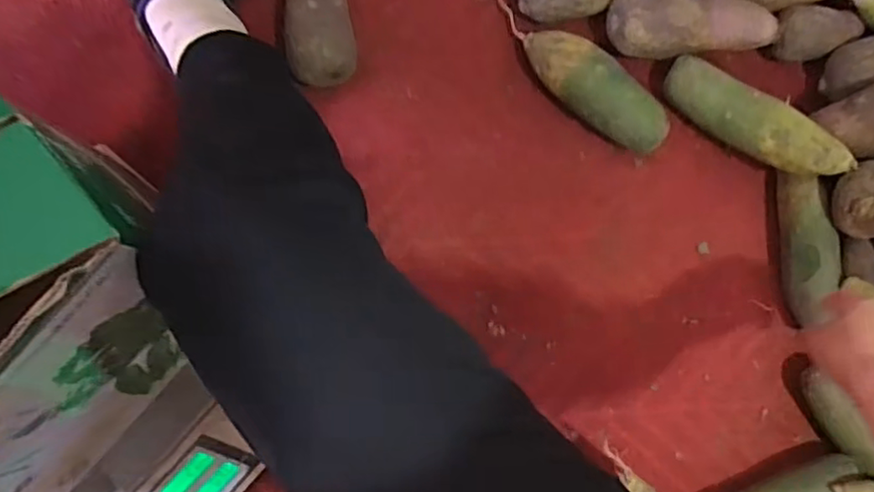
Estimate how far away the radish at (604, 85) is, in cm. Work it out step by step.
Opposite edges: (531, 31), (658, 148)
Physical size ~ 17.8 cm
Size in pixels = sqrt((658 - 531)**2 + (148 - 31)**2) = 173 px
Focal length ~ 620 px
Depth = focal length * physical size / size in pixels = 620 * 17.8 / 173 = 63.8 cm
